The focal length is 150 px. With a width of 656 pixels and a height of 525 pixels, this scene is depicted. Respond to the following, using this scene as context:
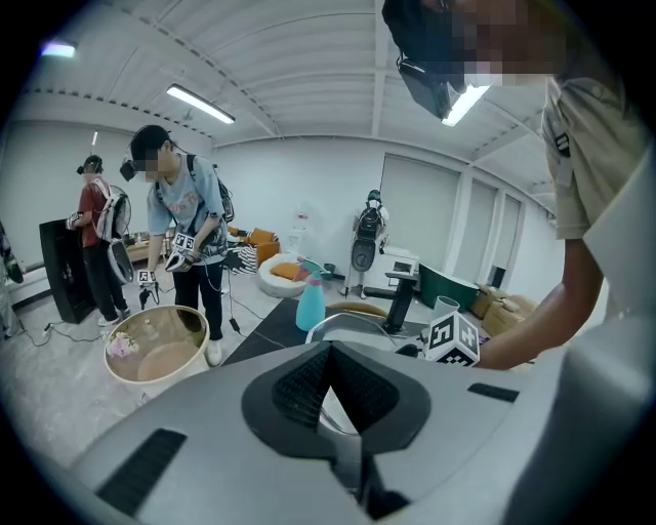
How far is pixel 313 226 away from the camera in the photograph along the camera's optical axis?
2.890m

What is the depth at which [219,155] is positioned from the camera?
289.9 centimetres

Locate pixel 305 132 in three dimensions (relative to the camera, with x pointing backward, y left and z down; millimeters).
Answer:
(-2333, 384, -2405)

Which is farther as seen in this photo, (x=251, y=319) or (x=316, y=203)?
(x=316, y=203)

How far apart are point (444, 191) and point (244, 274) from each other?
3.981 metres

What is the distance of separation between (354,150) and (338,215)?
1276 mm

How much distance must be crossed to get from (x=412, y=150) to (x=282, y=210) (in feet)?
9.011

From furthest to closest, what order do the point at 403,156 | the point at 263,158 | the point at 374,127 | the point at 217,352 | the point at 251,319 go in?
the point at 263,158, the point at 403,156, the point at 374,127, the point at 251,319, the point at 217,352

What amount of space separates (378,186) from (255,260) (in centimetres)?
255.7

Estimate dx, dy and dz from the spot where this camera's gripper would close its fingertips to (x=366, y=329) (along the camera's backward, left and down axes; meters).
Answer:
(-0.363, -0.121, 0.163)

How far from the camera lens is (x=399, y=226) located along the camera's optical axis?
2.683 meters

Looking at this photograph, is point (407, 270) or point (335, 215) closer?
point (407, 270)

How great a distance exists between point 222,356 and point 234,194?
3.343 m

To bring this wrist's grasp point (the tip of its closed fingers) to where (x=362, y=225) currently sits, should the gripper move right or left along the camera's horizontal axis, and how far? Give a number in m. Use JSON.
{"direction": "right", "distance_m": 0.482}

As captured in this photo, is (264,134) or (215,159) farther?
(215,159)

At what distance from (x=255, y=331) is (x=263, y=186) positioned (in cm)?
329.3

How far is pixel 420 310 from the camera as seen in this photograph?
2.133m

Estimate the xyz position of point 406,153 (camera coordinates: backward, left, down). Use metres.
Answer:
(-2.282, -1.445, -2.007)

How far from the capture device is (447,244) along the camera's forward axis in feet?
8.340

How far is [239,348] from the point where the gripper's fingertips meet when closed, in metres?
0.336

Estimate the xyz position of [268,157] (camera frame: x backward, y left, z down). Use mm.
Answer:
(-2750, 1229, -2221)

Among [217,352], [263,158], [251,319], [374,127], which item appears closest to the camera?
[217,352]

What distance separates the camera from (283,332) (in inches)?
15.73

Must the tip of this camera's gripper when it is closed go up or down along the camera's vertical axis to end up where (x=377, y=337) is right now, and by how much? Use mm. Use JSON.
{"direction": "down", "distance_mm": 180}

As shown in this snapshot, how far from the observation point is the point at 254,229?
307.8 centimetres

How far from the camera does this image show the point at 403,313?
0.452 m

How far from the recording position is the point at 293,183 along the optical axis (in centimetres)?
278.2
